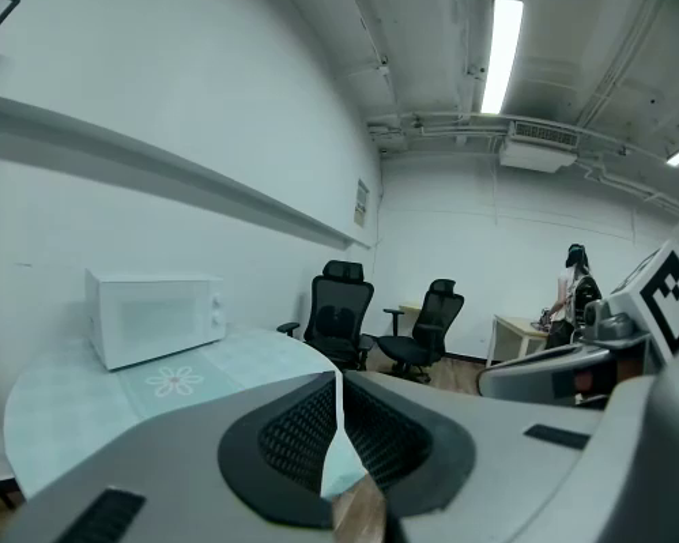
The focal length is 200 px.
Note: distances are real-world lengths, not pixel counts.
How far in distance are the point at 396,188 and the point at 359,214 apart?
1020mm

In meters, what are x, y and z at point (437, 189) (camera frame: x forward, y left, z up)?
(2.875, -1.508, 1.256)

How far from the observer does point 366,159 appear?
8.452ft

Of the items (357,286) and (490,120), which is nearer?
(357,286)

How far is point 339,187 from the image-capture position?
6.493 feet

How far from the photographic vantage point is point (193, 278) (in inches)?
24.03

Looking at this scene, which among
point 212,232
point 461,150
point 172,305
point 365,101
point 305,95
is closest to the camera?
point 172,305

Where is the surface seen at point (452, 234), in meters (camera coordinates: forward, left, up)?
(2.783, -1.657, 0.540)

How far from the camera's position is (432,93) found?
184.7cm

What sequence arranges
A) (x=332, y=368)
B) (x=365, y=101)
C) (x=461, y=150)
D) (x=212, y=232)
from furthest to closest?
(x=461, y=150), (x=365, y=101), (x=212, y=232), (x=332, y=368)

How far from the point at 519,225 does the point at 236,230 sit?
350.4cm

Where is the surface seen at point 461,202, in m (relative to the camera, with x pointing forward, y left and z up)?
(2.735, -1.831, 1.038)

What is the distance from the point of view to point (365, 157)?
2536 mm

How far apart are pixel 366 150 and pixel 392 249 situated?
1497 millimetres

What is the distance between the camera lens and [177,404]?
1.145 feet

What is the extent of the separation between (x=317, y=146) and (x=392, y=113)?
4.631ft

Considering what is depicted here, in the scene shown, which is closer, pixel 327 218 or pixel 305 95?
pixel 305 95

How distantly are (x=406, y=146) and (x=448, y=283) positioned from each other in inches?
88.97

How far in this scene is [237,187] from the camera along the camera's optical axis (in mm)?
1032

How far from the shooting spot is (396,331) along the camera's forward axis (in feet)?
6.921

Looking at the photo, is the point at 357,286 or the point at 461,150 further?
the point at 461,150

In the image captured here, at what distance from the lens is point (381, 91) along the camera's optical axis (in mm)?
1881

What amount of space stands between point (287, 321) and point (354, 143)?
209.9 centimetres
